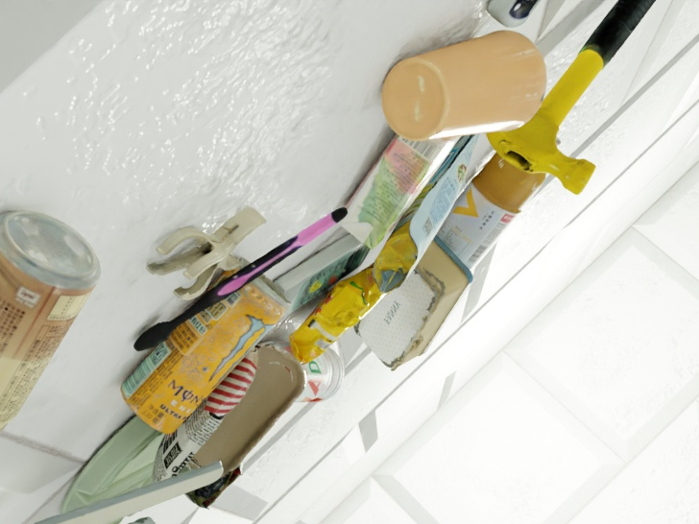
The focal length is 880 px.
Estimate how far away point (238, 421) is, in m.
0.724
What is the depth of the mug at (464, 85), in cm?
66.7
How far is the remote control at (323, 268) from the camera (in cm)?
84.0
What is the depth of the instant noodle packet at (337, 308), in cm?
89.8
